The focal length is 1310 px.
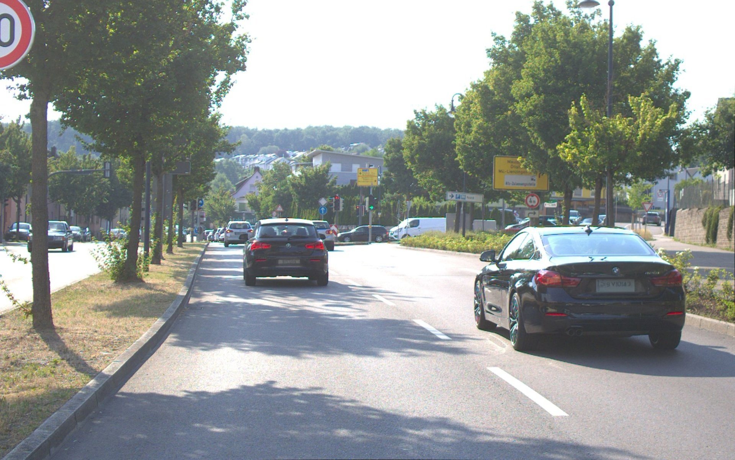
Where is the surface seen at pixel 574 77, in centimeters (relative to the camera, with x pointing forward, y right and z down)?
(3602, 574, -403)

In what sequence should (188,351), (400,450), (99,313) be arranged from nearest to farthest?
(400,450), (188,351), (99,313)

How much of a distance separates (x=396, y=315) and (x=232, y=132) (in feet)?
96.6

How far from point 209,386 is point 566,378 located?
10.7ft

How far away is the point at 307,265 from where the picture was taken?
2674 centimetres

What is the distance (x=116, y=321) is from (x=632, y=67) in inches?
894

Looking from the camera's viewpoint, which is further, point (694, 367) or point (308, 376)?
point (694, 367)

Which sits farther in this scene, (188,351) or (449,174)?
(449,174)

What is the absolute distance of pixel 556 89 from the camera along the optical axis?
35683mm

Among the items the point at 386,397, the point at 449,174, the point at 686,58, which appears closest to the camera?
the point at 386,397

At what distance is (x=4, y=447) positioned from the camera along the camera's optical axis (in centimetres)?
780

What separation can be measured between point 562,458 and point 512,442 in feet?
1.84

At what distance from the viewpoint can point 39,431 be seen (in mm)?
8399

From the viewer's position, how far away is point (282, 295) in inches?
963

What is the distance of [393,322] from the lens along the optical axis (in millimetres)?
18594

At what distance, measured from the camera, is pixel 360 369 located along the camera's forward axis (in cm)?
1287

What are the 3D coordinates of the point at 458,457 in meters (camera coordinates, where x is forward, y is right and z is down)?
(8.24, 0.59, 1.44)

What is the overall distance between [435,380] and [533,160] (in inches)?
1677

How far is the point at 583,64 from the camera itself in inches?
1407

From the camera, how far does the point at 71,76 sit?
14018 mm

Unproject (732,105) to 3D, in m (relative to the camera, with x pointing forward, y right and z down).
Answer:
(64.68, 18.14, -5.87)

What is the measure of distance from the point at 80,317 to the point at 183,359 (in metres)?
3.73

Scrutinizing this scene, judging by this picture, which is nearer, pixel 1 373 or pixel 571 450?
pixel 571 450
